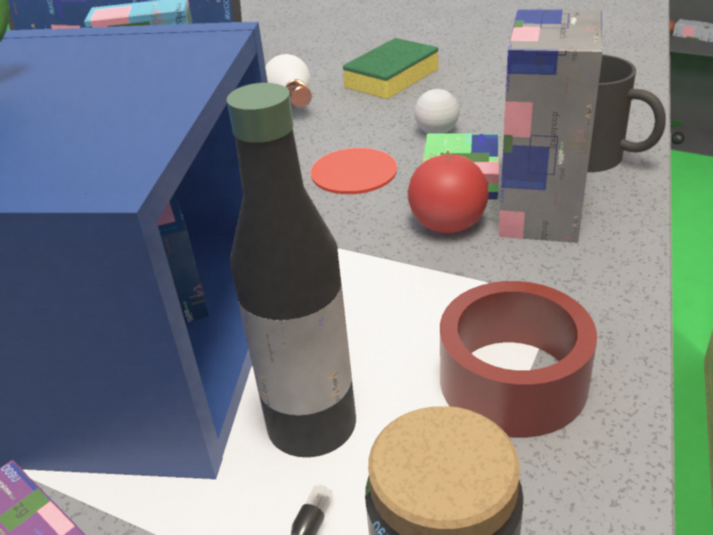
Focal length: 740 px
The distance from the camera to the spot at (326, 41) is 106 cm.
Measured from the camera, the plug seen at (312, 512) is 42 cm away.
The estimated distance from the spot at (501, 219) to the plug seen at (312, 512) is 32 cm.
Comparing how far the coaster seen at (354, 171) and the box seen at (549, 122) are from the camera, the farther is the coaster.
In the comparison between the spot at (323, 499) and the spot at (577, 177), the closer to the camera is the spot at (323, 499).
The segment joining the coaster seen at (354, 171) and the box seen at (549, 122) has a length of 23 cm.
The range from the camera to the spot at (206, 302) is 58 cm.
